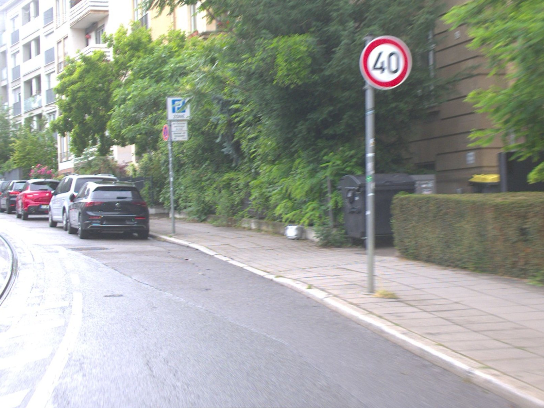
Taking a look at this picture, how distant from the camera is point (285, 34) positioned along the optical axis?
24111 mm

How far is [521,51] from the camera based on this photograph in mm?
13962

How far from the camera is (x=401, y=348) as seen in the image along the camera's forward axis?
1031 centimetres

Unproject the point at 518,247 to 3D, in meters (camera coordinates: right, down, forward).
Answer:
(3.05, 0.53, 14.43)

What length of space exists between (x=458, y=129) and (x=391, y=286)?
10700 millimetres

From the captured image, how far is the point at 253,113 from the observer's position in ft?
98.2

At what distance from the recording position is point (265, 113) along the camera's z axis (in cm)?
2417

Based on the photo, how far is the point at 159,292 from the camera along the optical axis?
17.2 metres

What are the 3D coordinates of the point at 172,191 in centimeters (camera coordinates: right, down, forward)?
(-368, -46, 4280)

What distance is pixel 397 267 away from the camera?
19759 mm

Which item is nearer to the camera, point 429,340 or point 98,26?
point 429,340

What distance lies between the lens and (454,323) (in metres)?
11.8

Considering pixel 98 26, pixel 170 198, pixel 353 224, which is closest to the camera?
pixel 353 224

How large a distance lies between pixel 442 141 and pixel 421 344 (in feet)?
54.9

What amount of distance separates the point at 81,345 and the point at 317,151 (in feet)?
43.0

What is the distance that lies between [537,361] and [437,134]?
712 inches

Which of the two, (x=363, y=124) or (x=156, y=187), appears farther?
(x=156, y=187)

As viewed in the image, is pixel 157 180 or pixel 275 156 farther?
pixel 157 180

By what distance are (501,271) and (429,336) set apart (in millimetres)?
4234

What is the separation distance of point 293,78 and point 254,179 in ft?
28.7

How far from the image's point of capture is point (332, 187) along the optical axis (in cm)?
2385

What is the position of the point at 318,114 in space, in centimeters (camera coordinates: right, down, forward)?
(99, -188, 2454)

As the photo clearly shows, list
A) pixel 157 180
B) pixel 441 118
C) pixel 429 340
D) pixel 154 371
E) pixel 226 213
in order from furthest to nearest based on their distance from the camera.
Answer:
pixel 157 180 → pixel 226 213 → pixel 441 118 → pixel 429 340 → pixel 154 371
